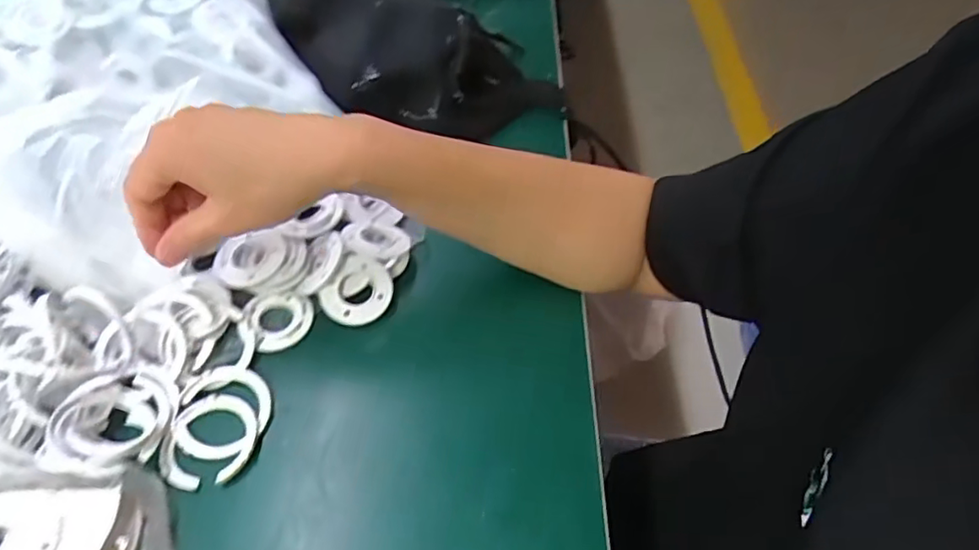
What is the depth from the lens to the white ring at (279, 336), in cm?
37.6
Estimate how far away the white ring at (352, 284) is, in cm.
38.3
